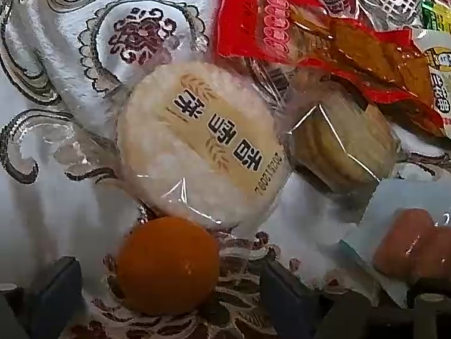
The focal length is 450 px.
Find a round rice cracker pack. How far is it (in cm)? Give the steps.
Position in the image: (201, 145)
Endpoints: (123, 108), (285, 183)
Size in pixels = √((285 − 123)² + (183 − 108)²) = 179 px
Real size ≈ 7.4 cm
Depth = focal length × real size ÷ size in pixels = 450 × 7.4 ÷ 179 = 18.6 cm
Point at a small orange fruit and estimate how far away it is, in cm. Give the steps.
Position in the image: (168, 265)
Endpoints: (114, 265), (220, 265)
Size in pixels = 220 − 114 = 106 px
Real size ≈ 3.6 cm
Depth = focal length × real size ÷ size in pixels = 450 × 3.6 ÷ 106 = 15.3 cm
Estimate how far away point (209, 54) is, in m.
0.20
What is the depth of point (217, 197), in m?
0.17
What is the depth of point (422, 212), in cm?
15.8
